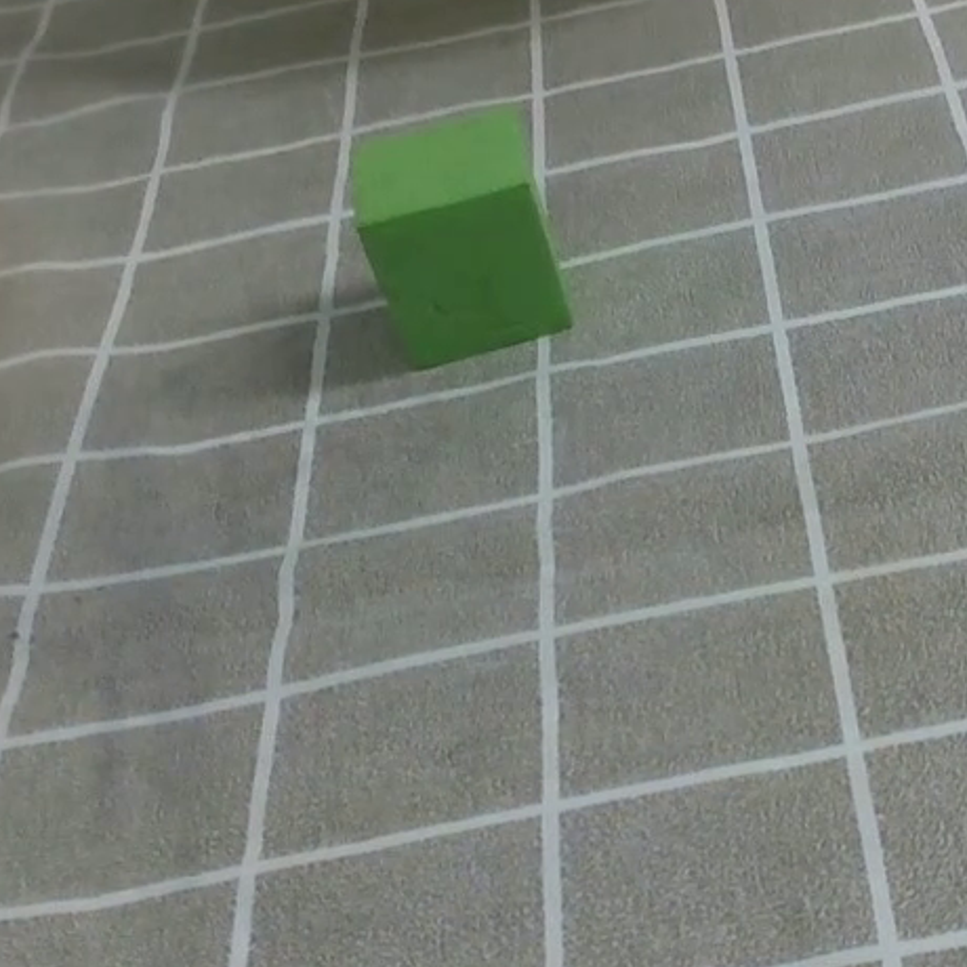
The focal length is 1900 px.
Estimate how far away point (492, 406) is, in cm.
36.6
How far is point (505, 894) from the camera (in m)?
0.277
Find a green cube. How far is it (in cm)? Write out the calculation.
Pixel: (455, 238)
Edge pixels: (428, 127), (484, 351)
Span in the image = sqrt((484 - 428)**2 + (351 - 127)**2) = 231 px
Actual span ~ 4.4 cm
Depth = focal length * actual span / span in the image = 1900 * 4.4 / 231 = 36.2 cm
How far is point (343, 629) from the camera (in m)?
0.326
